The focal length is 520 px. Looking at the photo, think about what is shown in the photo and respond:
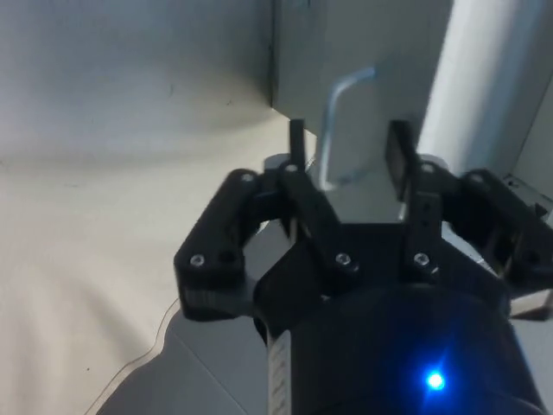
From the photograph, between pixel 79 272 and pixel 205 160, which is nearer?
pixel 79 272

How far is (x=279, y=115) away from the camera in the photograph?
642 mm

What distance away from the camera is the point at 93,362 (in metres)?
0.648

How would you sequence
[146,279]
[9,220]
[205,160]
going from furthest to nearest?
[146,279], [205,160], [9,220]

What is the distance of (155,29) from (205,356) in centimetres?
102.4

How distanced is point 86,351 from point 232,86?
0.354 m

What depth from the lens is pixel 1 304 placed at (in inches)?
20.11

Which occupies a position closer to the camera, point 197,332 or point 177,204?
point 177,204

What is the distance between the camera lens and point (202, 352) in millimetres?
1353

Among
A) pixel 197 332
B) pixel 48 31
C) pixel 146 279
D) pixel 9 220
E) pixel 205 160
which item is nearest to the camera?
pixel 48 31

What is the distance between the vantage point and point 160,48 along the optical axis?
0.481 meters

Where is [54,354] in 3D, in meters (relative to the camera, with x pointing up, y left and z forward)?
(-0.155, 0.251, 0.596)

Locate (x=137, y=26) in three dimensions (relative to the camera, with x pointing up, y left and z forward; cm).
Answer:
(16.3, 12.1, 45.5)

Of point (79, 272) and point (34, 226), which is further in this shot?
point (79, 272)

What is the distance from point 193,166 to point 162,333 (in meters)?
0.243

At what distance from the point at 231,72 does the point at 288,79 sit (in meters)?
0.062

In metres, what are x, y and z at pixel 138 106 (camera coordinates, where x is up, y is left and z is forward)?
(0.104, 0.132, 0.498)

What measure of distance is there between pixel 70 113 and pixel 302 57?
0.756 feet

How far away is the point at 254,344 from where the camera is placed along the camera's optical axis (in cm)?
131.8

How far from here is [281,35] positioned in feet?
1.802

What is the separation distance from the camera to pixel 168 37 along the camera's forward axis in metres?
0.481

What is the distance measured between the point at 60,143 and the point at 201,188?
7.28 inches

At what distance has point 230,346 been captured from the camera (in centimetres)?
133.5
